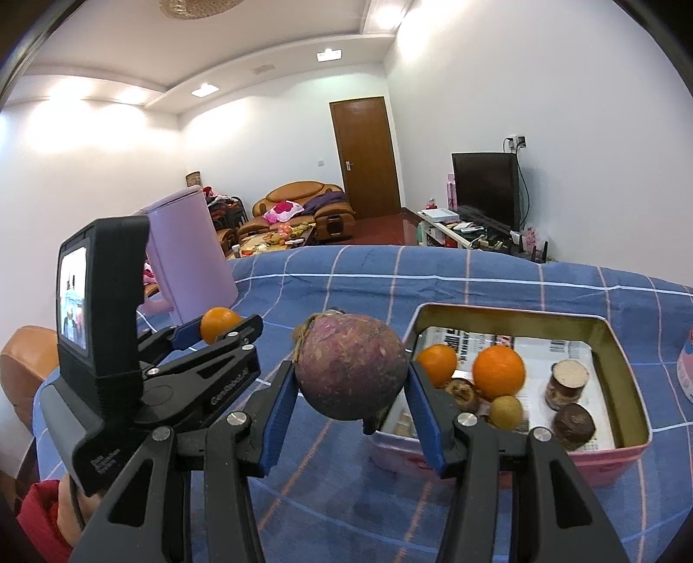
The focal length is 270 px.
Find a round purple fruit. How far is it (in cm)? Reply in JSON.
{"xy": [352, 368], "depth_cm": 9.5}
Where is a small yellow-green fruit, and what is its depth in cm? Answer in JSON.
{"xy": [507, 411], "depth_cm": 15.2}
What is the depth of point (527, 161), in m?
1.127
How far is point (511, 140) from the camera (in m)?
1.167
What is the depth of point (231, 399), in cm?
11.7
